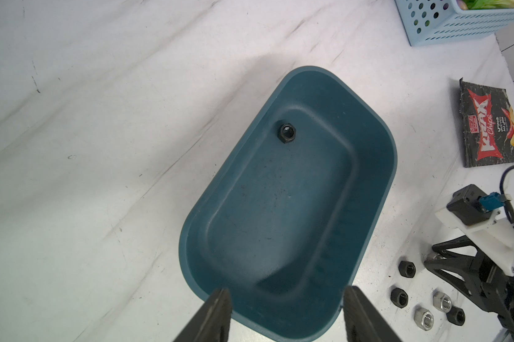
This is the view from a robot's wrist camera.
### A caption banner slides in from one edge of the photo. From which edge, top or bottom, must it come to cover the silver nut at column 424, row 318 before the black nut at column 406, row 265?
bottom

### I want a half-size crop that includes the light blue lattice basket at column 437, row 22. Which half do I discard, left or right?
left

